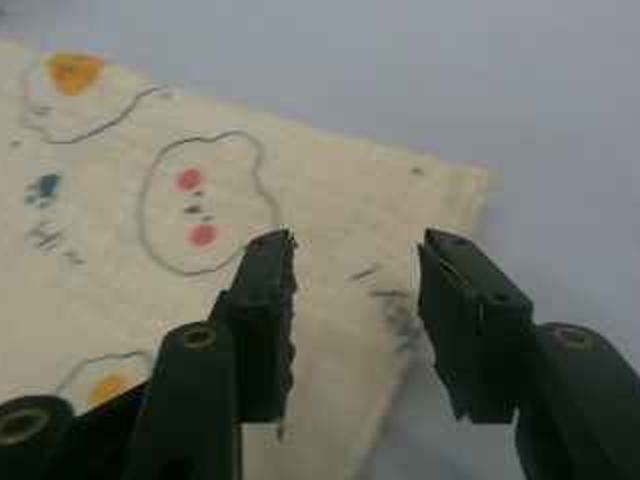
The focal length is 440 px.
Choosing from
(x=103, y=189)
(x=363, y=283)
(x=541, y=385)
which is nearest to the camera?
(x=541, y=385)

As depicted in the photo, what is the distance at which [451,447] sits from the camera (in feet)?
0.380

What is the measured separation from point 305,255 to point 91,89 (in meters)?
0.144

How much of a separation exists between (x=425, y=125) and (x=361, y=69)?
43mm

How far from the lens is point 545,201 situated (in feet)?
0.478

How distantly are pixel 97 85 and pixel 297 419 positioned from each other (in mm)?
184

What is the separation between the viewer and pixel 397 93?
17.9cm

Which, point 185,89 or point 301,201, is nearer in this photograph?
point 301,201

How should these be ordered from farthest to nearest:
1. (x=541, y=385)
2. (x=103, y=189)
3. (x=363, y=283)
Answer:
(x=103, y=189) > (x=363, y=283) > (x=541, y=385)

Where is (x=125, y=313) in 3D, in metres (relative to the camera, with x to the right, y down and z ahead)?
(-0.067, 0.025, 0.149)

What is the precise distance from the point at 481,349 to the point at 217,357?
0.042m

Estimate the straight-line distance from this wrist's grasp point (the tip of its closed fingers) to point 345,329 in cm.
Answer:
3.2

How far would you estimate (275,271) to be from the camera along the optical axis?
0.084m

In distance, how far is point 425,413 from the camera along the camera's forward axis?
0.121m

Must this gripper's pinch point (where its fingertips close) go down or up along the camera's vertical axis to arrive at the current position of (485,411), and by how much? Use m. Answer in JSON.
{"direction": "down", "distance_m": 0.023}

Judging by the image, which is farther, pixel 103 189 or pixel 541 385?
pixel 103 189

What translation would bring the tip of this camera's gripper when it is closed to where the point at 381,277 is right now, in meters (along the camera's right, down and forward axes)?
(0.011, 0.006, 0.029)

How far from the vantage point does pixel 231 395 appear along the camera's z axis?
57 mm

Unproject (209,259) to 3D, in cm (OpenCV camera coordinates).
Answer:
(-3.9, 0.7, 15.5)

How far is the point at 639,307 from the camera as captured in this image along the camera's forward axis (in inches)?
4.93

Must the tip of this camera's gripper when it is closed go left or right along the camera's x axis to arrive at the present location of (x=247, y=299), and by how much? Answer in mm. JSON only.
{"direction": "left", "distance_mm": 21}

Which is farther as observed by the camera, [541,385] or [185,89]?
[185,89]

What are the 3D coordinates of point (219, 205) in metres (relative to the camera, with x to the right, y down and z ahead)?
(-0.038, -0.013, 0.165)

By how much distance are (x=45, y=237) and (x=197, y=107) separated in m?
0.082

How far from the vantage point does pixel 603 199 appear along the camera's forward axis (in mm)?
143

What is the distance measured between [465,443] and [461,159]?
0.312 ft

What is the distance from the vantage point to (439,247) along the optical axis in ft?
0.305
